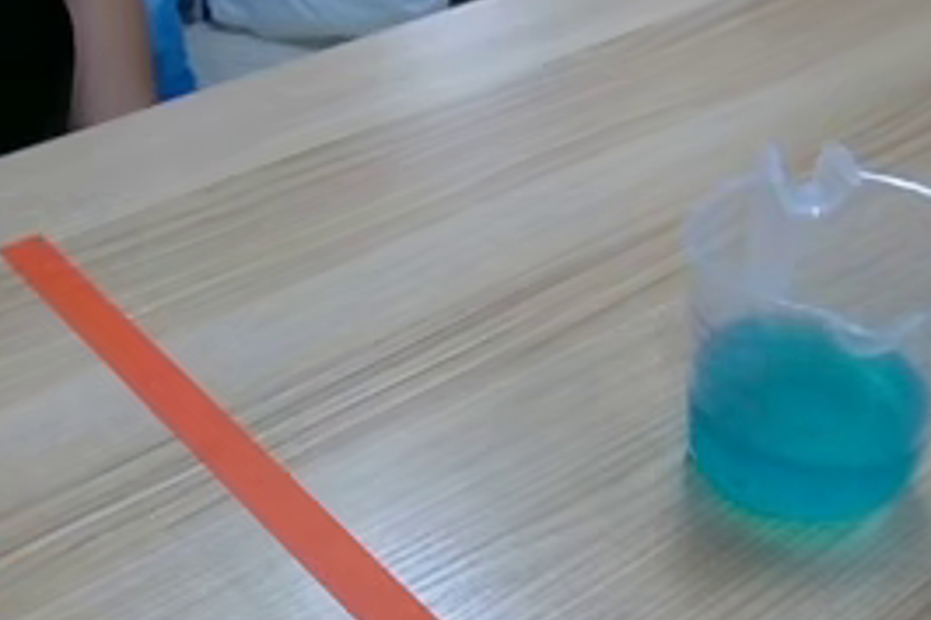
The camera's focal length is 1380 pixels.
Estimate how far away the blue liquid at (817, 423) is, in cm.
42.0
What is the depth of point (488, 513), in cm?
44.6
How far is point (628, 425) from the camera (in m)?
0.479
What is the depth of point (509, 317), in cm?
51.9
